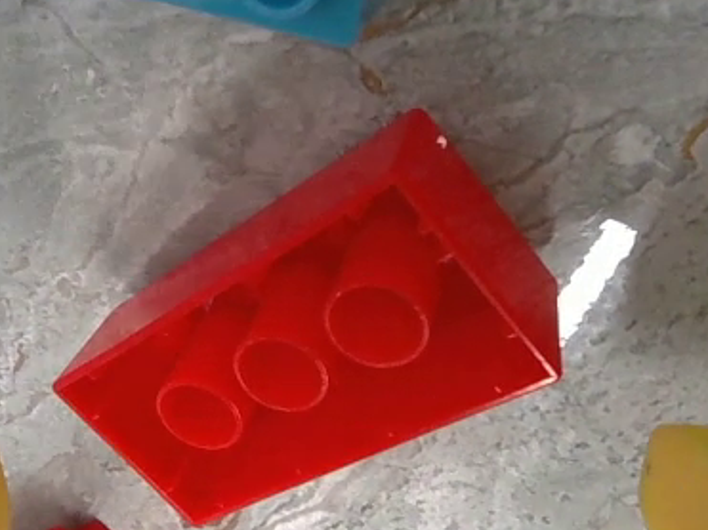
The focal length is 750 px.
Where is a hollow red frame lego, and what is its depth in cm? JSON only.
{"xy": [374, 309], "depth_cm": 8.7}
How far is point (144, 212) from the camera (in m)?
0.118
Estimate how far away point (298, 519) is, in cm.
14.3
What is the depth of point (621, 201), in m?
0.097
